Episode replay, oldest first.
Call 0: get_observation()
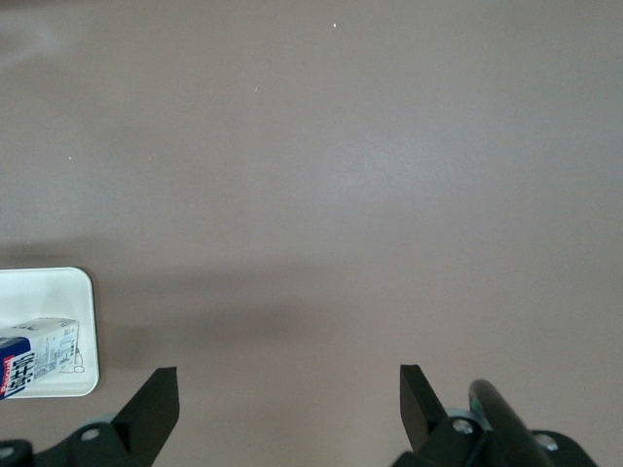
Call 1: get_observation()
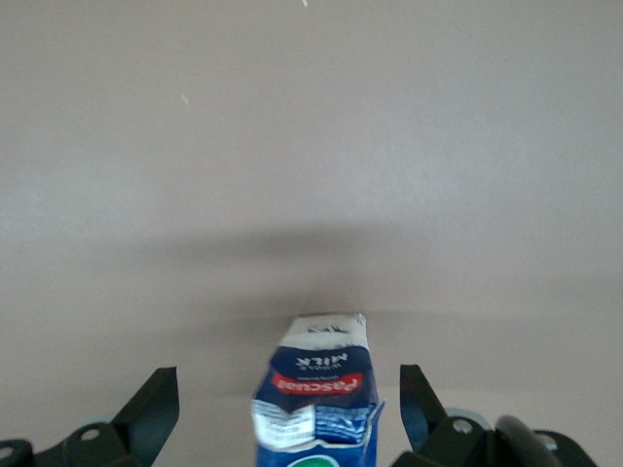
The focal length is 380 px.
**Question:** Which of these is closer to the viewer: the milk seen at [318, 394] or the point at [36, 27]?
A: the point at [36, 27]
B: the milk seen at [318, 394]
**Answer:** B

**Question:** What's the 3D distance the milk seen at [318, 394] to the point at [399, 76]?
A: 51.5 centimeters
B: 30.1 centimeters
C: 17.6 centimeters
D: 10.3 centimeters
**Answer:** B

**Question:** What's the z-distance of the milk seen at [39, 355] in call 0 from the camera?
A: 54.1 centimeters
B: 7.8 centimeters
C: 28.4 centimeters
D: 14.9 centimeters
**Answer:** A

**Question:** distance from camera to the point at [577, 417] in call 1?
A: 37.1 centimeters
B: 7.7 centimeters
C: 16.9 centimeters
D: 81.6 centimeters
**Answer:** A

